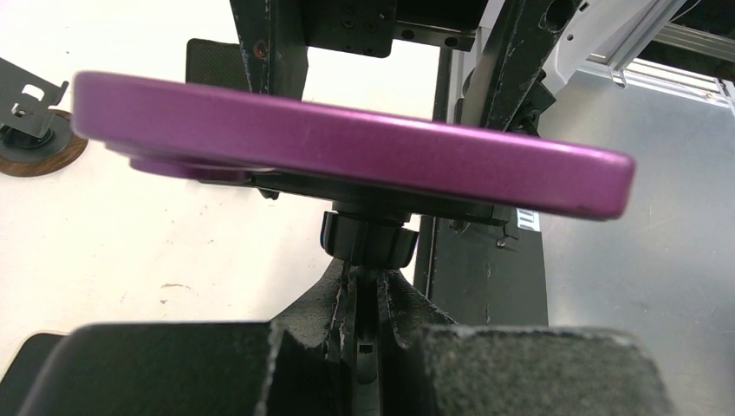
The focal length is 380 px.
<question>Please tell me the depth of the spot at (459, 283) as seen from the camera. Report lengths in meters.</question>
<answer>Estimated at 0.403 m.</answer>
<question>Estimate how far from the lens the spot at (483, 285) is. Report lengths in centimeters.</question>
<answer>40.6 cm or so.</answer>
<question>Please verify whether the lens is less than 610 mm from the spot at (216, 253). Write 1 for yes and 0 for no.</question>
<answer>1</answer>
